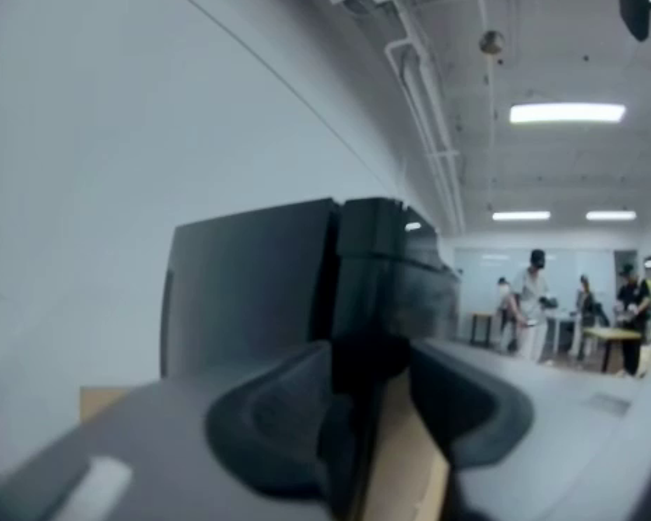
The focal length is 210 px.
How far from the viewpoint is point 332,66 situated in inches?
47.24

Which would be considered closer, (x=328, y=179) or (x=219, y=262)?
(x=219, y=262)

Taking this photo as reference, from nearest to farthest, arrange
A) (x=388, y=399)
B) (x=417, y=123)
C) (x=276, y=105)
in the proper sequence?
(x=388, y=399) → (x=276, y=105) → (x=417, y=123)

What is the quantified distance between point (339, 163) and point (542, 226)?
5.697 m

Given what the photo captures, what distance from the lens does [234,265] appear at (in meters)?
0.163

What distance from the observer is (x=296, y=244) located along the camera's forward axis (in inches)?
4.73

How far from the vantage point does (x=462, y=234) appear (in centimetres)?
481.7

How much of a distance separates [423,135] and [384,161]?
1.729 ft

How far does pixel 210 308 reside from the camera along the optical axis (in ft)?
0.597

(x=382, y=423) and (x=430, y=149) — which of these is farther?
(x=430, y=149)

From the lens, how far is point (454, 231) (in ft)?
15.128

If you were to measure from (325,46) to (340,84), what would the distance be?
31.3 centimetres

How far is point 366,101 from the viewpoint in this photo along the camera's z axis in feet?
5.299

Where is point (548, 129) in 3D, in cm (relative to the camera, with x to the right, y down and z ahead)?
(318.4, -189.2, 166.2)

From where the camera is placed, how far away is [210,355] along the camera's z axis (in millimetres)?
180

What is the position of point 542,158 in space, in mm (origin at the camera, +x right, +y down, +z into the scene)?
(3730, -1736, 2222)

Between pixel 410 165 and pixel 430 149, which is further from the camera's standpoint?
pixel 410 165

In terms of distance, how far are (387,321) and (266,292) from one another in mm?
74

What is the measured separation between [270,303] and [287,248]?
0.034 meters

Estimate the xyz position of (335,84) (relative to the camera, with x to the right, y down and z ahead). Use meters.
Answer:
(0.021, -1.274, 1.244)

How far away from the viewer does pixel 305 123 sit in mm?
1073

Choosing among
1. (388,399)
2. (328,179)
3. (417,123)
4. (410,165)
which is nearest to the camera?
(388,399)

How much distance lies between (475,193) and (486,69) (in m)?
3.294
